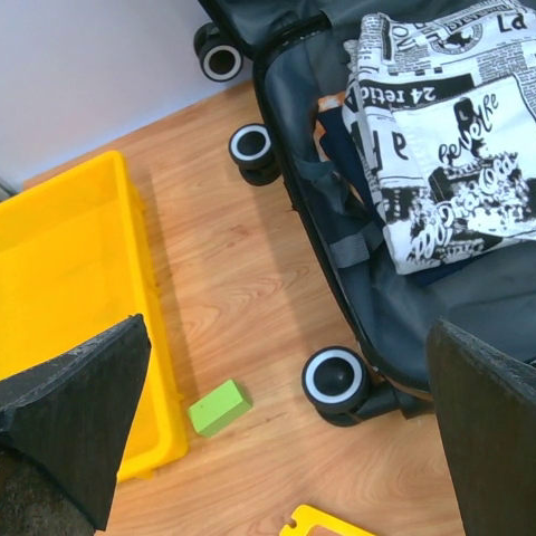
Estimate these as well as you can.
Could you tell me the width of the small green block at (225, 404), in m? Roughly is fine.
~0.03 m

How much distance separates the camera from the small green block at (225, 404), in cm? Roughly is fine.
~42 cm

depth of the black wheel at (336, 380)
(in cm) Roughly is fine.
~38 cm

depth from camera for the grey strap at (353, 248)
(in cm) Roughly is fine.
~38 cm

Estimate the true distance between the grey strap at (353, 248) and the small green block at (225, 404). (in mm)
~177 mm

